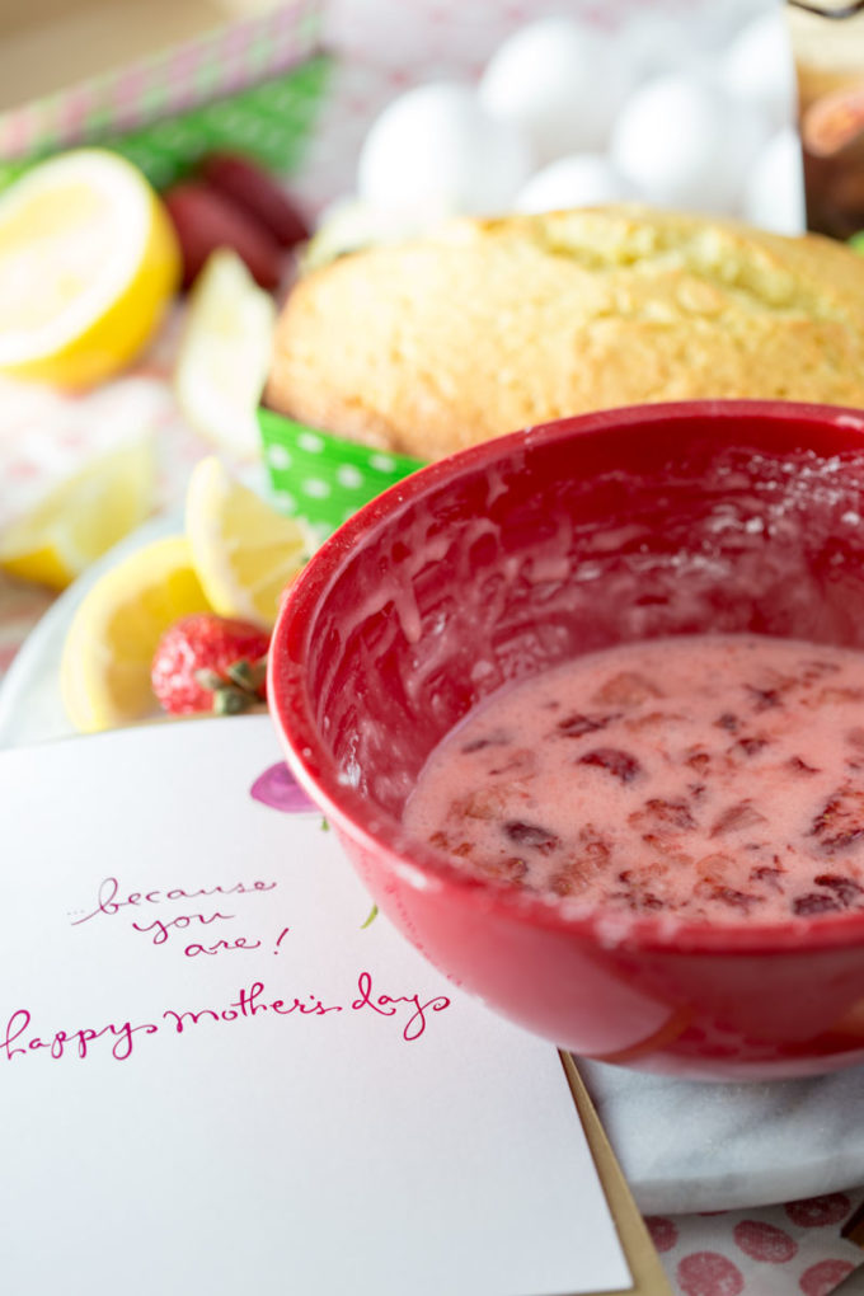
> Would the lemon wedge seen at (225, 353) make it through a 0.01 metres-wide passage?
No.
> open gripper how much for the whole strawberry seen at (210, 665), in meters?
0.026 metres.
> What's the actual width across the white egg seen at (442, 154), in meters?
0.049 metres.
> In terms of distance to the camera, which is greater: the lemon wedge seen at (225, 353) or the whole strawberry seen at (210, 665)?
The lemon wedge.
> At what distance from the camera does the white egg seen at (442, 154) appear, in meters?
0.599 metres.
